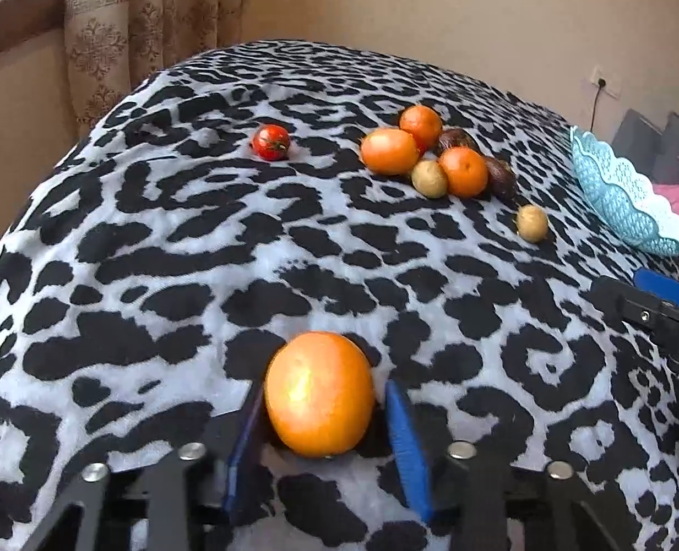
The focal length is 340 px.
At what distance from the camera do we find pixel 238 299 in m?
0.144

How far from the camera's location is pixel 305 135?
263mm

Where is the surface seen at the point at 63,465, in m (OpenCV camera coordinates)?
(-0.096, 0.064, 0.074)

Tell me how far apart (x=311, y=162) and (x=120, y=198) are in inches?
5.27

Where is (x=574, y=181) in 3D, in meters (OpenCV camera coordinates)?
(0.295, -0.123, 0.341)

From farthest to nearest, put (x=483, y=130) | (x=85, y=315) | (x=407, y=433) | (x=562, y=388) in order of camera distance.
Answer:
(x=483, y=130)
(x=562, y=388)
(x=85, y=315)
(x=407, y=433)

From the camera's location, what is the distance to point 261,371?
4.90 inches

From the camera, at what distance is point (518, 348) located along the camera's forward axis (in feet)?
0.514

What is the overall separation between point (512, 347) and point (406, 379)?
0.212 feet

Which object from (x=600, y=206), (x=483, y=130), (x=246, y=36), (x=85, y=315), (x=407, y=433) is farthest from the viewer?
(x=246, y=36)

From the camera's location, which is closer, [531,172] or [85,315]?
[85,315]

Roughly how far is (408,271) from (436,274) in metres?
0.016

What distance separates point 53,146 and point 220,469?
805 mm

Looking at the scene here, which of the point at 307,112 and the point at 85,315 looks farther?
the point at 307,112

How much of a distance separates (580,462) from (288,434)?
143mm

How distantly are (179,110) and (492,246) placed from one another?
0.270 m

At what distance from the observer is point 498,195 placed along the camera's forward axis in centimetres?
25.5

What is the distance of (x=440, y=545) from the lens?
0.087 m

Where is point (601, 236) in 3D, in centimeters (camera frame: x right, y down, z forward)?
(26.8, -4.5, 27.0)

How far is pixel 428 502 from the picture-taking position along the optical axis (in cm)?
6.1

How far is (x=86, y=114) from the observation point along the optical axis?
535 millimetres

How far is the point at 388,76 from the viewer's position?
0.427m

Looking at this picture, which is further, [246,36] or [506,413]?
[246,36]
